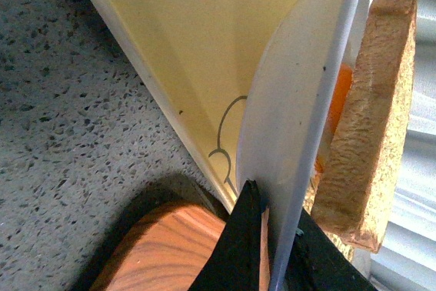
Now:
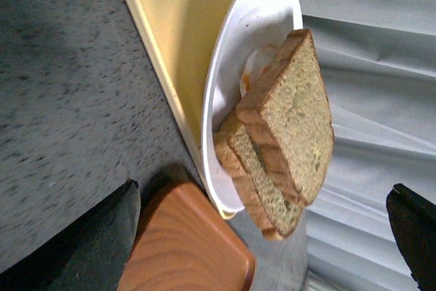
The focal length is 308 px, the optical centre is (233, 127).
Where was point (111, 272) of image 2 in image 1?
on the gripper
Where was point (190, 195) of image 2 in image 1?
[199, 217]
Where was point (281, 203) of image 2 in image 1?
hidden
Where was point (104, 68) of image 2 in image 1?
[8, 28]
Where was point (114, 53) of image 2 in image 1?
[28, 2]
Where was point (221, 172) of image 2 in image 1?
hidden
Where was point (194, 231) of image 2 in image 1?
hidden
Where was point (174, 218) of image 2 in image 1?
[178, 247]
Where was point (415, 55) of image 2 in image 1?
out of view
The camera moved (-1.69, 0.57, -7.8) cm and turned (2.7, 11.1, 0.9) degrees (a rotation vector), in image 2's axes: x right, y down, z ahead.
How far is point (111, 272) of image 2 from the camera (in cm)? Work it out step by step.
Match in image 1: it moves with the camera, so can't triangulate
Depth by eye ≈ 8.3 cm
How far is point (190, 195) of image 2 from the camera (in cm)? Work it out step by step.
Match in image 1: (199, 217)
Lens distortion: small
Without the rotation = (199, 217) rotated by (-2.7, -11.1, -0.9) degrees = (137, 238)
Shift in x = 137 - 190 = -53 px
Pixels from centre = 137 - 233 = -96 px
Depth = (focal length × move right - pixels from centre × move ahead) / shift = (308 × (-1.69) - (-96) × (-7.8)) / (-53) = (-520.52 - 748.8) / (-53) = -1269.32 / (-53) = 23.9 cm
